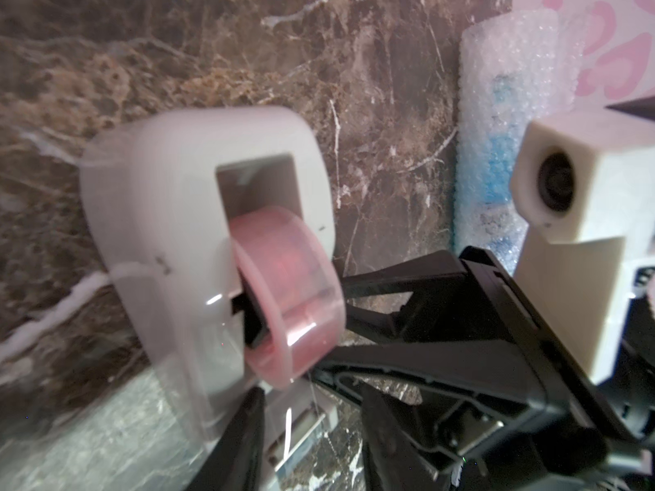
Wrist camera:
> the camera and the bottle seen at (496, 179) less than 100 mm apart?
no
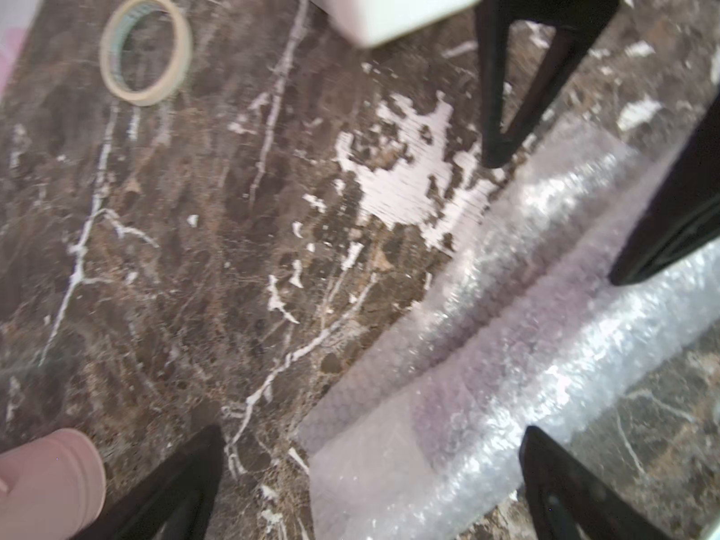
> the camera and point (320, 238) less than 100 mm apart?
no
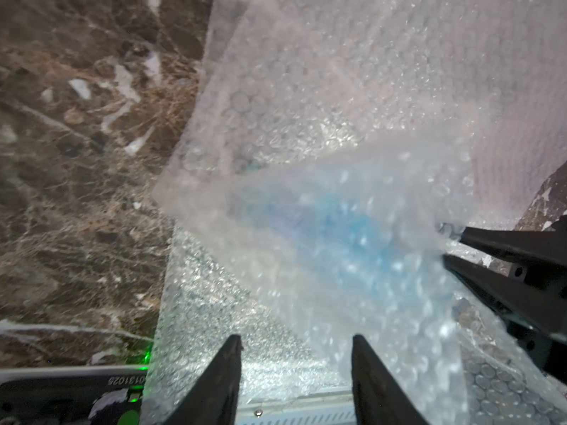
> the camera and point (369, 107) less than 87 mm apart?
no
